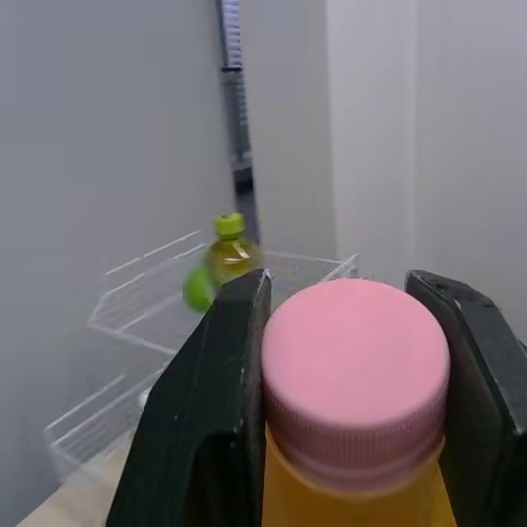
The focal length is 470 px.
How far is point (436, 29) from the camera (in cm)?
84.9
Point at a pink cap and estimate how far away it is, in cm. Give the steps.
Pixel: (358, 355)
Endpoints: (355, 279), (355, 489)
Span in the image = 489 - 279 = 210 px
Physical span ~ 3.6 cm
Depth = focal length * physical span / span in the image = 470 * 3.6 / 210 = 8.1 cm
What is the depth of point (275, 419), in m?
0.073
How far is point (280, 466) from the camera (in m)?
0.077
